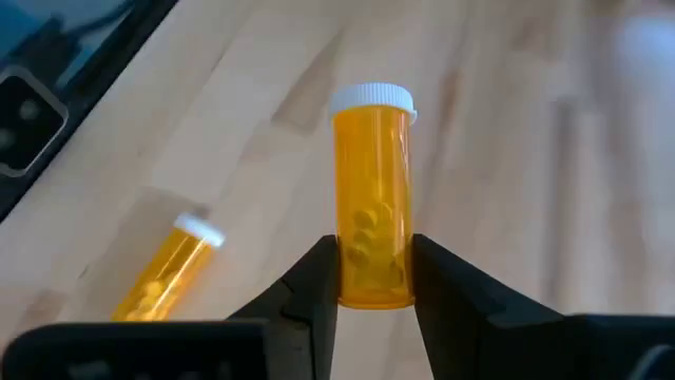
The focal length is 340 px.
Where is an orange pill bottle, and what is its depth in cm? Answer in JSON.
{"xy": [373, 114], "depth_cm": 10.1}
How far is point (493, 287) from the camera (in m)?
0.069
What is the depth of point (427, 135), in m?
0.258
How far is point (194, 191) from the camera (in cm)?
20.6
